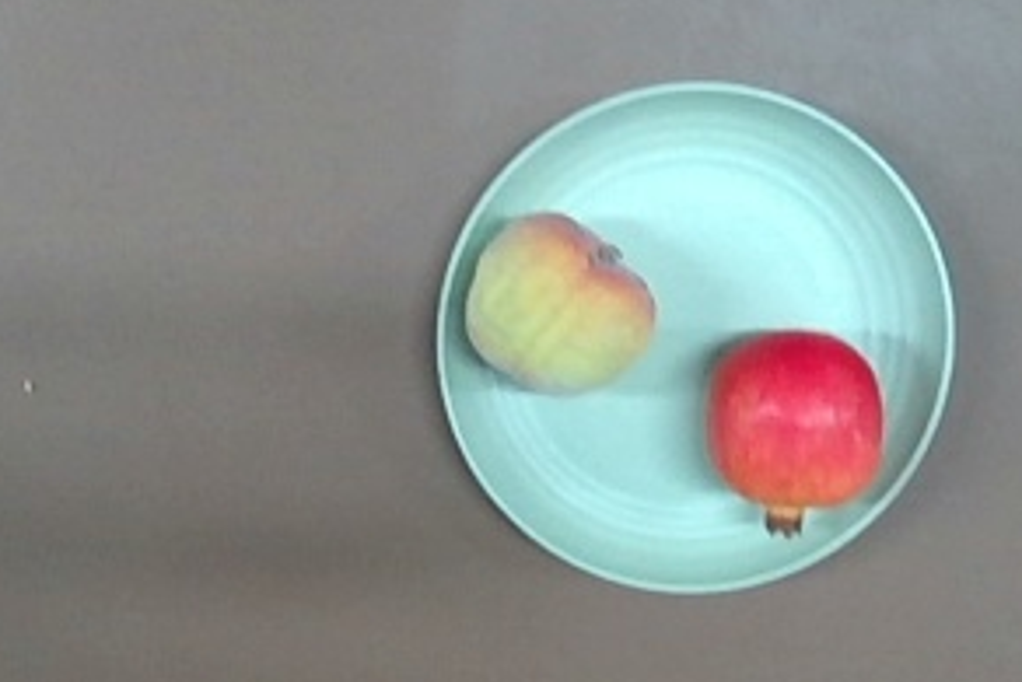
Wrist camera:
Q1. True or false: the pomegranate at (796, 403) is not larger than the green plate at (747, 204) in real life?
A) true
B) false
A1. A)

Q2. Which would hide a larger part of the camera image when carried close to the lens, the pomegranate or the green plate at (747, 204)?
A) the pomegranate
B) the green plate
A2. B)

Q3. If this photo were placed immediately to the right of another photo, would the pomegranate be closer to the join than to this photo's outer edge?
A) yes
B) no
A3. B)

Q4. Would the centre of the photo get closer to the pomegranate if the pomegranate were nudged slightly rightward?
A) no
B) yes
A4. A)

